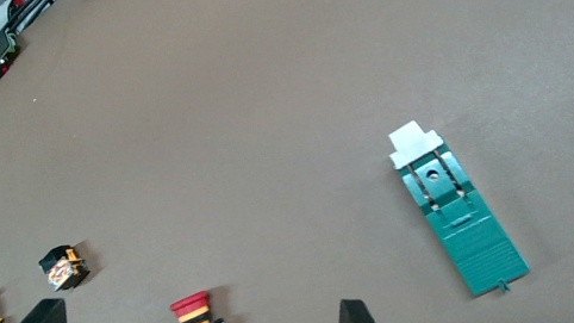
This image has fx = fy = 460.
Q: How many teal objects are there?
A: There is one teal object.
Q: Before I do anything, I need to know how wide the thing at pixel (455, 211) is. Measure in meters.
A: 0.042m
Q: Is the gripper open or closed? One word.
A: Open
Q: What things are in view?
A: In view are a long green-blue plastic part with a white end, a small black and orange part, a red, yellow and black part, a partly visible dark object in the top left corner, and the gripper's tips.
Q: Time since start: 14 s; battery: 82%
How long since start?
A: 14 s
